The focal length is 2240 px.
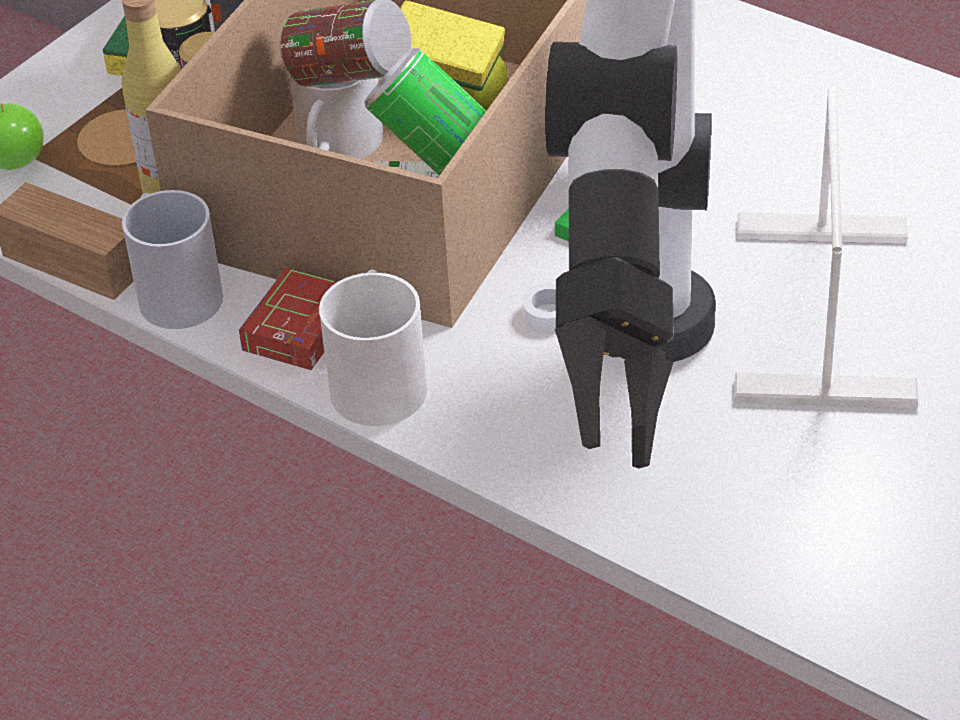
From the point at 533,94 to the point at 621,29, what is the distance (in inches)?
20.14

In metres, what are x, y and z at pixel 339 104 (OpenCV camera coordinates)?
(-0.138, -0.251, 2.196)

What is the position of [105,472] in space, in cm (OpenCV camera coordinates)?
(-50.4, 15.1, 301.0)

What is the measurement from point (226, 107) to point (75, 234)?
19.9cm

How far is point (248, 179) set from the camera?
205.1 centimetres

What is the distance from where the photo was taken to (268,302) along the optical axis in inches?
81.18

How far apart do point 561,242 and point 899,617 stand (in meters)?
0.542

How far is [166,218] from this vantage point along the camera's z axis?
2.089 m

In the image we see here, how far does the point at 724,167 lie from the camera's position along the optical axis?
7.276 feet

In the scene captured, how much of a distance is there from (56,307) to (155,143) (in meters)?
1.232

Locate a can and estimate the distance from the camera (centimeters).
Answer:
[424, 109], 204.1 centimeters

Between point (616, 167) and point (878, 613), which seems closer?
point (616, 167)

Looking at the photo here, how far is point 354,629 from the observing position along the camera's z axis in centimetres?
279.2

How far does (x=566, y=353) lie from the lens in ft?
4.999

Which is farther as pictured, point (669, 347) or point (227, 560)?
point (227, 560)

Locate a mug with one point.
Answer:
(375, 364)

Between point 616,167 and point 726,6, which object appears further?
point 726,6

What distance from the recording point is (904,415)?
195.7 centimetres

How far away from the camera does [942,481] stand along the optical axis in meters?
1.898
